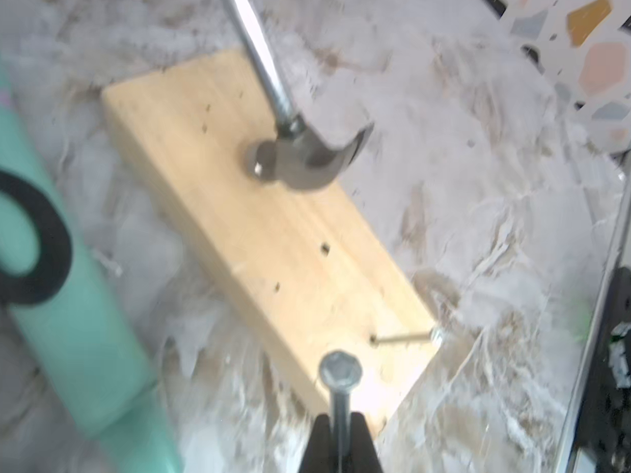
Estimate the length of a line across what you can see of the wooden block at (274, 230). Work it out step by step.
Actual size ≈ 19.7 cm
Edges: (159, 72), (399, 402)
Size in the image = √((399 - 159)² + (402 - 72)²) = 408 px
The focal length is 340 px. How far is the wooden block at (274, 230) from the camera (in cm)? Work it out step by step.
Depth = focal length × actual size / size in the image = 340 × 19.7 / 408 = 16.4 cm
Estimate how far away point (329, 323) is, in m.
0.171
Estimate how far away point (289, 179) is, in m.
0.158
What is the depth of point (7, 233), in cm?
12.6
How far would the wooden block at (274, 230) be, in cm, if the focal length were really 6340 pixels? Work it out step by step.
Depth = focal length × actual size / size in the image = 6340 × 19.7 / 408 = 306.1 cm
